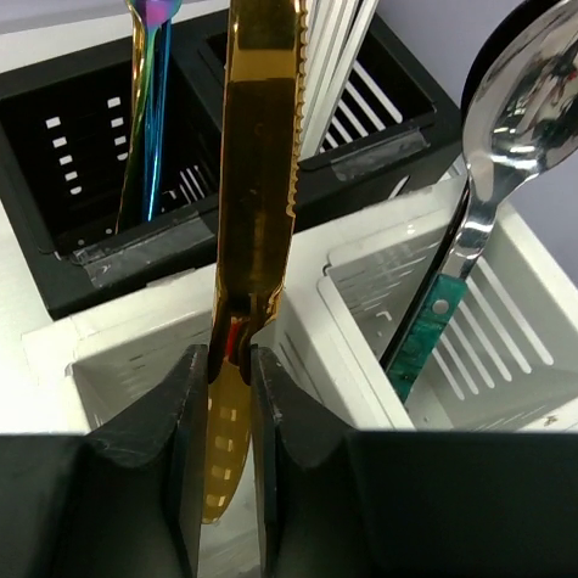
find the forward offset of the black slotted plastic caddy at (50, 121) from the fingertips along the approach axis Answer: 0.107 m.
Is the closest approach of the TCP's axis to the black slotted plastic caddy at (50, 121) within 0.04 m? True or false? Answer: False.
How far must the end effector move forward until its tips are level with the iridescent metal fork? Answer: 0.100 m.
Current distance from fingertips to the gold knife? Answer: 0.088 m.
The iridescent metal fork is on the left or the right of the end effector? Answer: Left.
